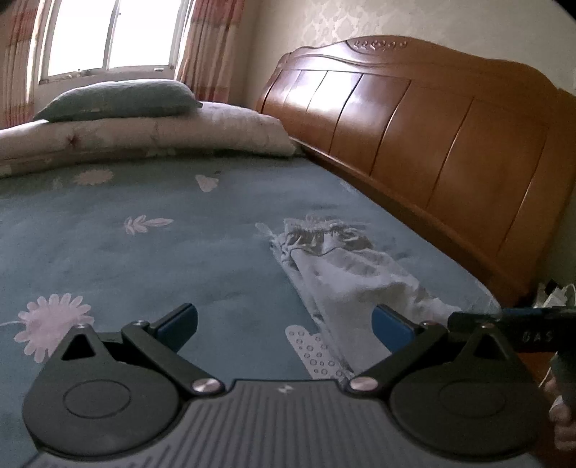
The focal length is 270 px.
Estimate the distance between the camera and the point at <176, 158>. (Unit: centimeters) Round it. 89
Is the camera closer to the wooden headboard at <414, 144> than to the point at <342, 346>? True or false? False
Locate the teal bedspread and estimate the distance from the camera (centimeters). <144, 259>, 41 centimeters
